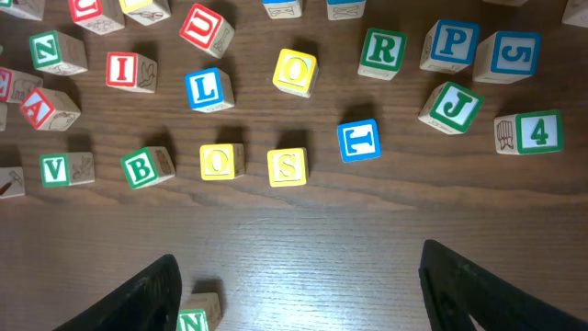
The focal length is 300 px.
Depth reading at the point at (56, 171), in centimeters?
About 27.6 centimetres.
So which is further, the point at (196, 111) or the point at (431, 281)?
The point at (196, 111).
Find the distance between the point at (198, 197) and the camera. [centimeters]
About 28.9 centimetres.
